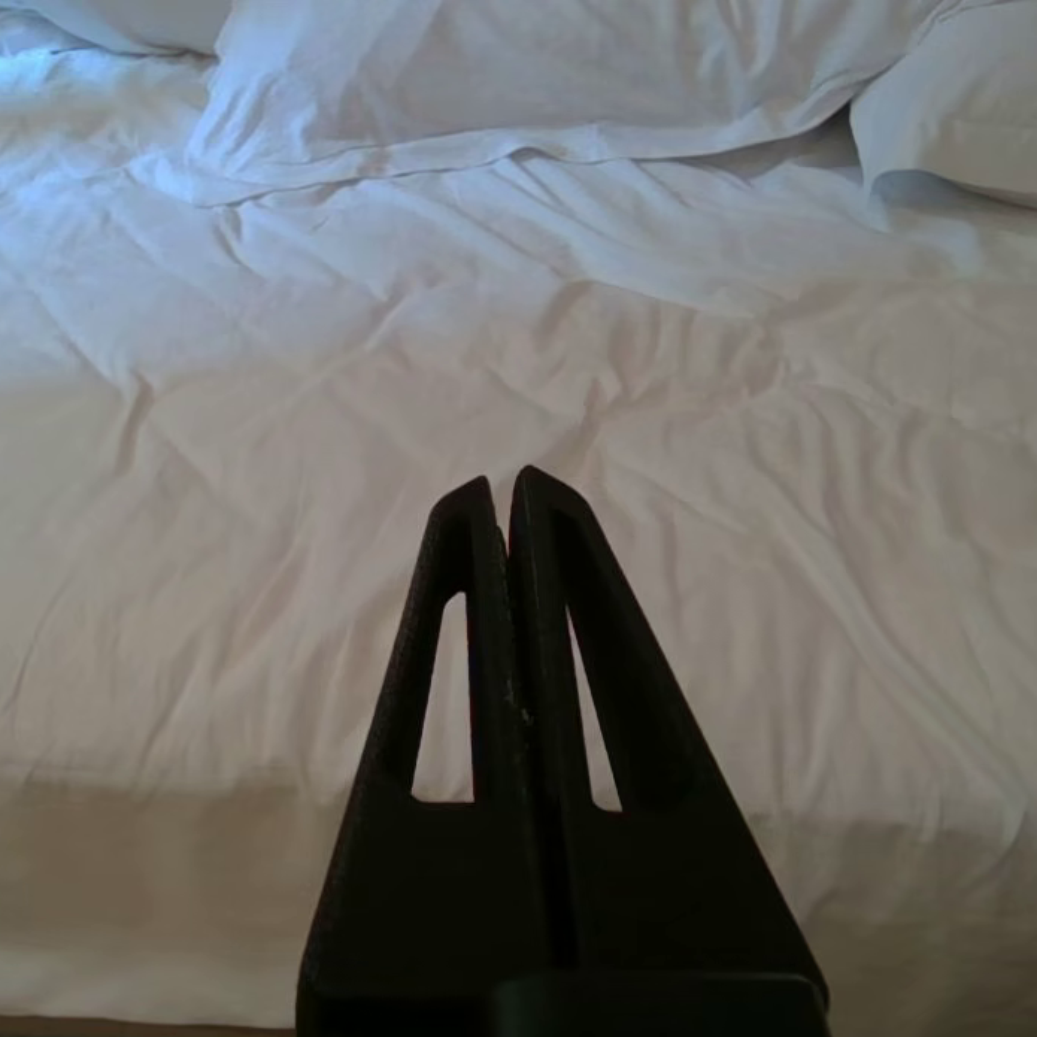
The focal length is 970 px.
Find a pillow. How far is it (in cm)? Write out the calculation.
Location: (387, 87)
Edge pixels: (209, 101), (845, 101)
Apparent size = 845 - 209 = 636 px
True size: about 62.1 cm
Distance from the camera = focal length * true size / apparent size = 970 * 62.1 / 636 = 94.7 cm
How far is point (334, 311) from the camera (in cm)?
76.6
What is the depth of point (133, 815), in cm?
51.1
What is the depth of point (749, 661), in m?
0.51
